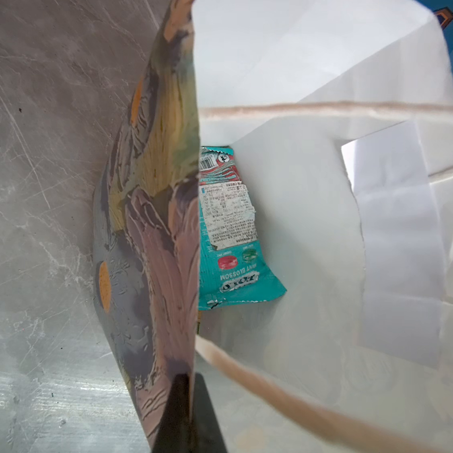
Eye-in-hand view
Looking at this frame, how far are the fingertips from the teal packet near (237, 280)?
1: 32.7 centimeters
2: 64.0 centimeters
3: 16.7 centimeters
4: 8.5 centimeters
3
